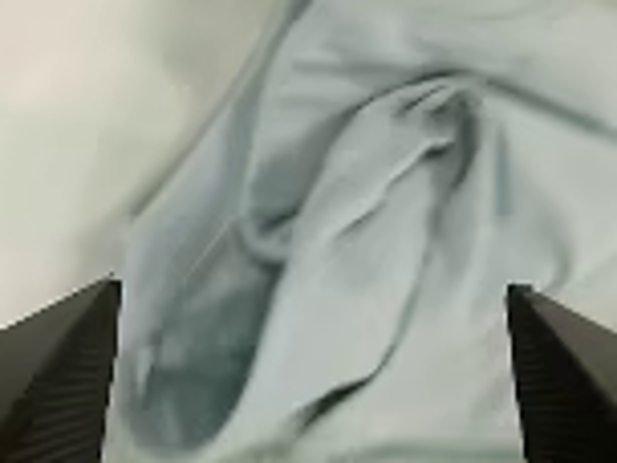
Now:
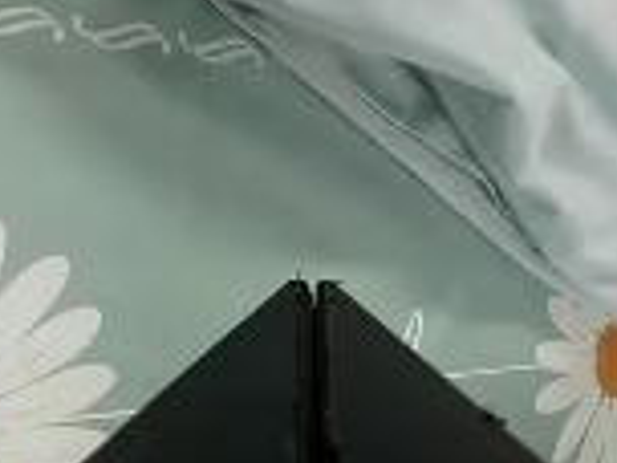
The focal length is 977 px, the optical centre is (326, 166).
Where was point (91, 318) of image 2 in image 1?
out of view
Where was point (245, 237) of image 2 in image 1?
out of view
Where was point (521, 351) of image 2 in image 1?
out of view
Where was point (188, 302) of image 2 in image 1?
out of view
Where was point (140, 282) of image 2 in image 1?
out of view
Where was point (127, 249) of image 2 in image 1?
out of view
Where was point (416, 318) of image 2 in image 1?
out of view
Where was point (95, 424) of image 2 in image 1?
out of view
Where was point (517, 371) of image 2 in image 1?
out of view
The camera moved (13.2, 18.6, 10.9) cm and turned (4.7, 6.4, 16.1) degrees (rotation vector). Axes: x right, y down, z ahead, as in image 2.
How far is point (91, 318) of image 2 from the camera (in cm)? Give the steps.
Match in image 1: out of view, so can't triangulate
Estimated depth ≈ 29.1 cm
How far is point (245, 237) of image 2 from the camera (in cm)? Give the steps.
Match in image 1: out of view, so can't triangulate
Estimated depth ≈ 32.4 cm
